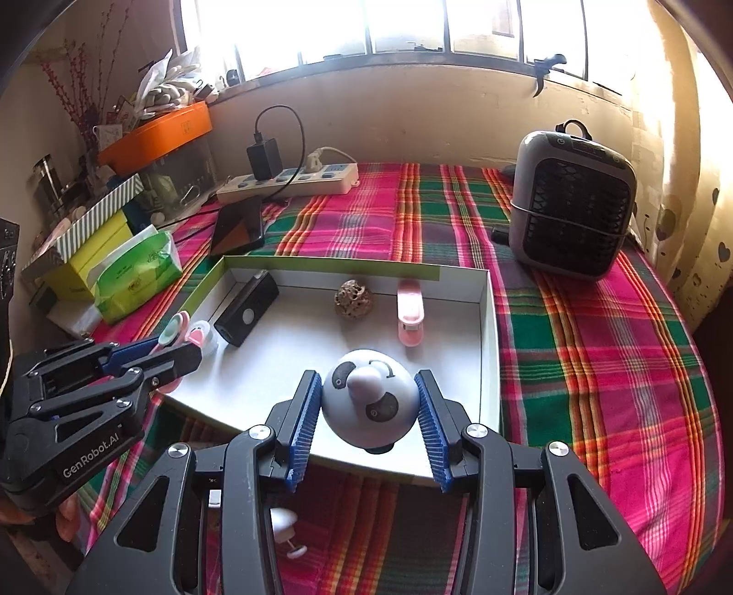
**Question:** How far off is the round white panda-faced toy at (370,401) from the orange box at (151,141)? In centimetres, please.
**Answer:** 56.2cm

**Question:** Jaw opening for the brown carved ball at (352,300)? In centimetres, please.
**Answer:** 2.8cm

**Question:** Find the distance between the round white panda-faced toy at (370,401) and the camera. In centimetres, please.
**Answer:** 10.3cm

**Question:** Out of the orange box at (151,141) and the brown carved ball at (352,300), which is closer in?
**Answer:** the brown carved ball

